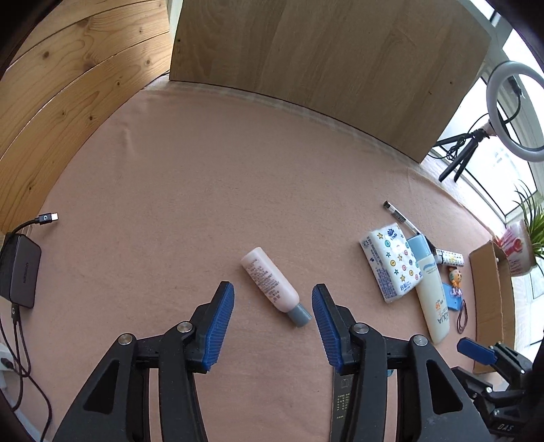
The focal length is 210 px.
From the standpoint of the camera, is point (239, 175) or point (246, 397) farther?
point (239, 175)

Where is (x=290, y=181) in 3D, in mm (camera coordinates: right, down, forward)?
(19, -56, 226)

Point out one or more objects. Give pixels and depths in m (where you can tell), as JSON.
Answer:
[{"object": "grey cap", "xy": [299, 315], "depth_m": 0.150}, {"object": "black charger", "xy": [18, 275]}]

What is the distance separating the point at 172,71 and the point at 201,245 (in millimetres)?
340

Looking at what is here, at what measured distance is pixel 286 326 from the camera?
157 mm

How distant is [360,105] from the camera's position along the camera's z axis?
30.0 cm

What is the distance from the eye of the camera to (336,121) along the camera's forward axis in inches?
12.92

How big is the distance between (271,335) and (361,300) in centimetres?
9.5

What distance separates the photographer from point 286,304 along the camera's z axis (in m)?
0.148

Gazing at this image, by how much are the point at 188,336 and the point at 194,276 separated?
91 mm

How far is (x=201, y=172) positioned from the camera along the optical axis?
20.1 cm

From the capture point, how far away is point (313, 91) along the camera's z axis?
29.5 cm

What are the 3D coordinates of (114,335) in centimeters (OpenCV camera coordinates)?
(-12.5, 8.2, 11.4)

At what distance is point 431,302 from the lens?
0.181m

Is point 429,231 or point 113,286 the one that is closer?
point 113,286

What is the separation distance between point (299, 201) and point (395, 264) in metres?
0.120

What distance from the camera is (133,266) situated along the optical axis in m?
0.143

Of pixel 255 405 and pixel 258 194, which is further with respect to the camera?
pixel 258 194
